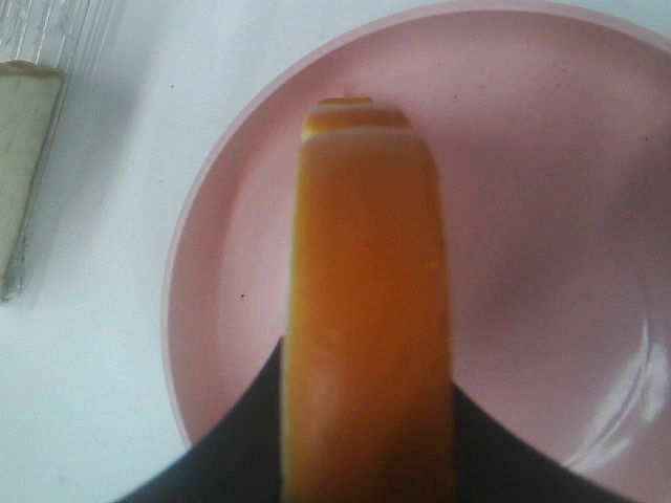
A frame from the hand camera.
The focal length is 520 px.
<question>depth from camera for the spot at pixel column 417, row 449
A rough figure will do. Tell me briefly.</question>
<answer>Close to 6 centimeters.</answer>
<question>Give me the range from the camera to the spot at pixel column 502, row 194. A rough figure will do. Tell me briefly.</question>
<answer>I'd say 18 centimeters.</answer>
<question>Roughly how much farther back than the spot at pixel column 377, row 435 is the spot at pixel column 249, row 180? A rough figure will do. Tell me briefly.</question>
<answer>By about 13 centimeters.</answer>
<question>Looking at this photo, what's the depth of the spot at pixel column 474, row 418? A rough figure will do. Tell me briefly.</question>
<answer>Roughly 8 centimeters.</answer>
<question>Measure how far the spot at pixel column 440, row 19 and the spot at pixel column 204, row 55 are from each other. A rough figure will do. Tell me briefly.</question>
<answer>Looks like 10 centimeters.</answer>
